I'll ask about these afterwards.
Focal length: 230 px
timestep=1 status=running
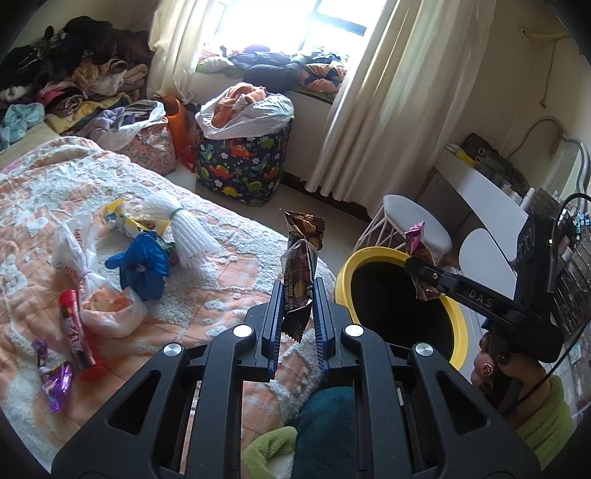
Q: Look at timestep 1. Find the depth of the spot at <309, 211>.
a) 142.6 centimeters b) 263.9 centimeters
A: a
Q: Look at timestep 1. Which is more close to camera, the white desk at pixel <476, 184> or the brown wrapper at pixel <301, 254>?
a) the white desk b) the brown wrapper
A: b
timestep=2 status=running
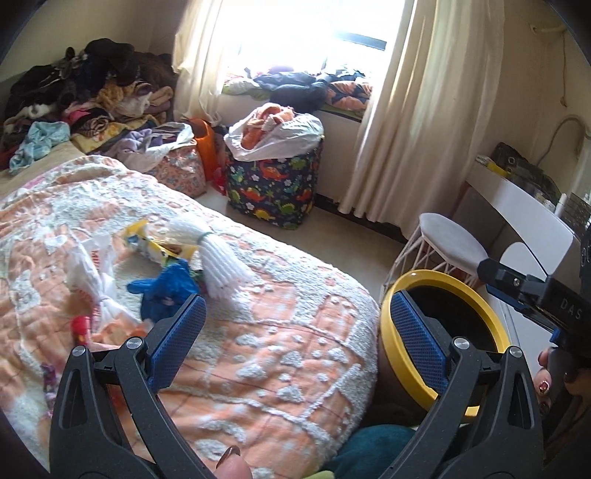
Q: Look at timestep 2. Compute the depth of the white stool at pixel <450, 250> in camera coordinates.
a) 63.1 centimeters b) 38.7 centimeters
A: a
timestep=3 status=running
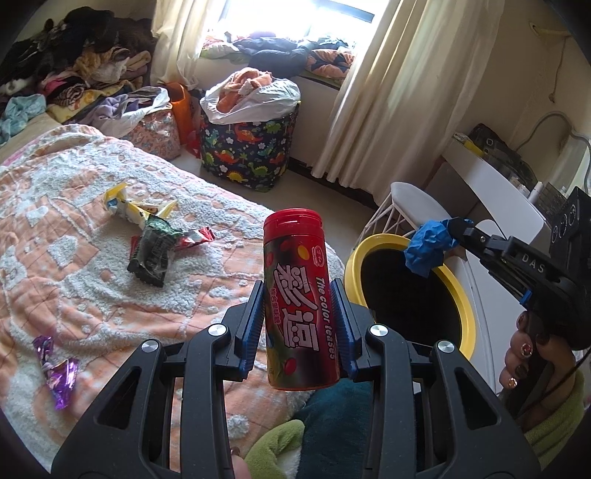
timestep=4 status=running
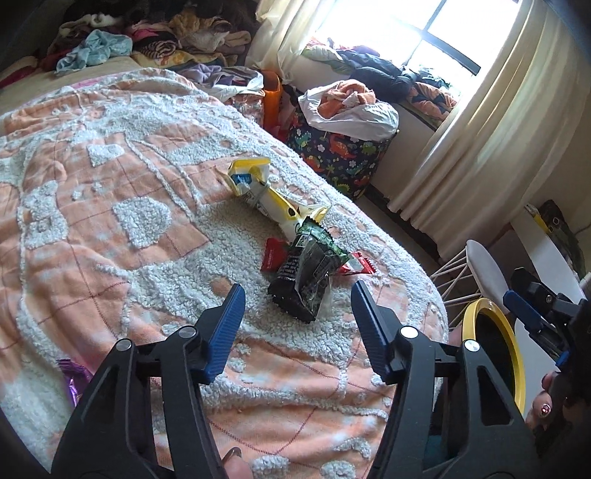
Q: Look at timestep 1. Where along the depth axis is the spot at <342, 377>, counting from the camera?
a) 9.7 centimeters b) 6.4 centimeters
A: b
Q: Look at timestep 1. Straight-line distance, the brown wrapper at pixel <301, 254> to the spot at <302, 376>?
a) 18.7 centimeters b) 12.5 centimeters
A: a
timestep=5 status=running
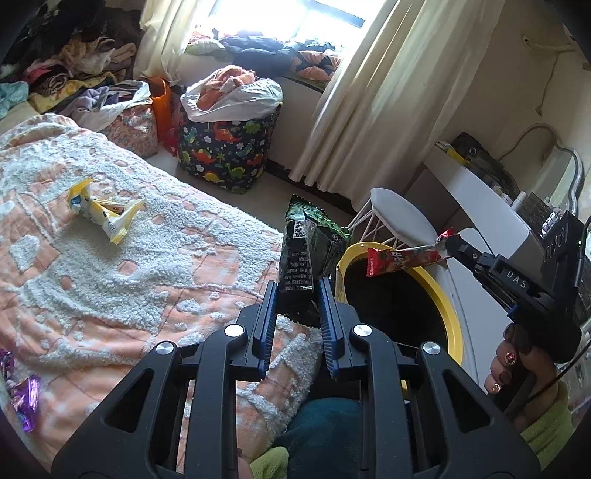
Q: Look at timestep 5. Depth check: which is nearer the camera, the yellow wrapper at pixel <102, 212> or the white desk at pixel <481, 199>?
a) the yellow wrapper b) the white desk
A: a
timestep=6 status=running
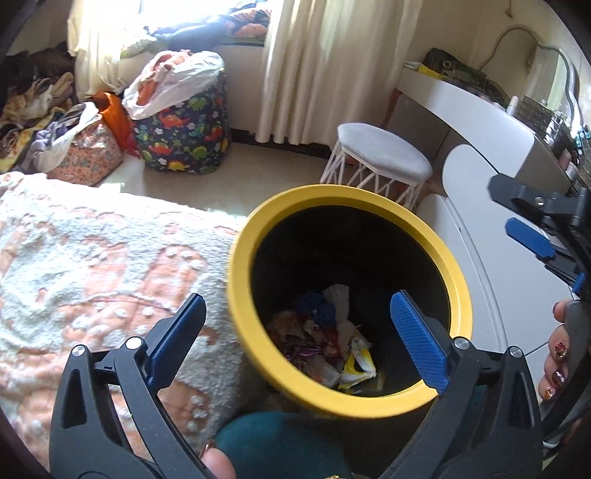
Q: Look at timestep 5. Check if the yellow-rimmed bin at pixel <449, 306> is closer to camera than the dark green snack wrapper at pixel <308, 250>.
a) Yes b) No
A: b
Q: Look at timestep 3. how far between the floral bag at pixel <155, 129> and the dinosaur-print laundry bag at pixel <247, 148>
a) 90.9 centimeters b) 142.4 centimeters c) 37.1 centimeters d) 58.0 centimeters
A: d
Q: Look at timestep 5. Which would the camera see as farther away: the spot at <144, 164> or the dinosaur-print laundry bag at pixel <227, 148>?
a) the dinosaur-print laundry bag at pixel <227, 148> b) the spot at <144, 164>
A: a
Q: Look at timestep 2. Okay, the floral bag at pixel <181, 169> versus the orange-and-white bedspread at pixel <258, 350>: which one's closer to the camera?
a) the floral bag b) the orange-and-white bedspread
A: b
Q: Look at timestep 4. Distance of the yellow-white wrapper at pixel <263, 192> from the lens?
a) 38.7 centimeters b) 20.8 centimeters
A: b
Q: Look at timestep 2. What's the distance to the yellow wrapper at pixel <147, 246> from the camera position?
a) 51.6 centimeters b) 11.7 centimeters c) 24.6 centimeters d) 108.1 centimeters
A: c
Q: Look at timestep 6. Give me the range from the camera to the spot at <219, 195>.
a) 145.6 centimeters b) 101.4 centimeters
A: b
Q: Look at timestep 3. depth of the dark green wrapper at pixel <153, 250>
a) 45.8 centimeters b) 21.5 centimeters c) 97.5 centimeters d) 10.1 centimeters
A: b
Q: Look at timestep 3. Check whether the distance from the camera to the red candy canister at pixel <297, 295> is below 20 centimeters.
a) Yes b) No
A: a
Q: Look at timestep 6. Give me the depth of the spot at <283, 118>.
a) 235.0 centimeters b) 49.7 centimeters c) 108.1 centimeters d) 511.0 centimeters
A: c
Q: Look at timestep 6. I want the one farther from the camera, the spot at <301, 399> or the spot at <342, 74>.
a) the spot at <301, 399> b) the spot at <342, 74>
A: b
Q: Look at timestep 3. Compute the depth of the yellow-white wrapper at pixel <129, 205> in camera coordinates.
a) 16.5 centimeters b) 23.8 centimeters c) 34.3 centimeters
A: b
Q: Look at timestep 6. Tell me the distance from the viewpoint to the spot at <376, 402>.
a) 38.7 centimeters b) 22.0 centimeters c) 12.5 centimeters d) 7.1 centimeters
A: c
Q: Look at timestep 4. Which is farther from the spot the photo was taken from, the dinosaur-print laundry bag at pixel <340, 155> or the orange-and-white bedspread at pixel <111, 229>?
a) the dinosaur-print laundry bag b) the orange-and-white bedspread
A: a
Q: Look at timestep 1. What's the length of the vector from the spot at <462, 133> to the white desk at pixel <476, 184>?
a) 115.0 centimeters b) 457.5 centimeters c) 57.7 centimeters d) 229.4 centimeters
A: c
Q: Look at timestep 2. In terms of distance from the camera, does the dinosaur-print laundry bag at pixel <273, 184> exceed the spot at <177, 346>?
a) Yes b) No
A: a
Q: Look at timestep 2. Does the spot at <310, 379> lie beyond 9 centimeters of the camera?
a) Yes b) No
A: a
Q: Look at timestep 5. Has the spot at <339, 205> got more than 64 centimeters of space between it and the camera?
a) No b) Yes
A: b
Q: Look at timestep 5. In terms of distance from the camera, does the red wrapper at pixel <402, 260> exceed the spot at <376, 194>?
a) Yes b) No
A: b
